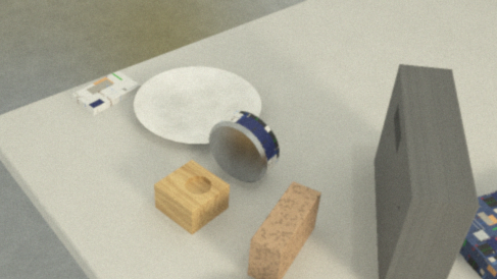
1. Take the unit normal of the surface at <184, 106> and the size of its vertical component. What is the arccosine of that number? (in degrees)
0°
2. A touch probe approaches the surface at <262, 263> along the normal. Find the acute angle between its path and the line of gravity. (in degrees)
90°
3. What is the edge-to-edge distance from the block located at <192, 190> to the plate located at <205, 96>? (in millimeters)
54 mm
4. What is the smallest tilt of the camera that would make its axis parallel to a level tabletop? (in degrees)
40°
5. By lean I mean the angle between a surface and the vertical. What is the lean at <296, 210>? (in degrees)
90°
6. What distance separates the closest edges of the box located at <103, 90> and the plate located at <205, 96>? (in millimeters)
10 mm
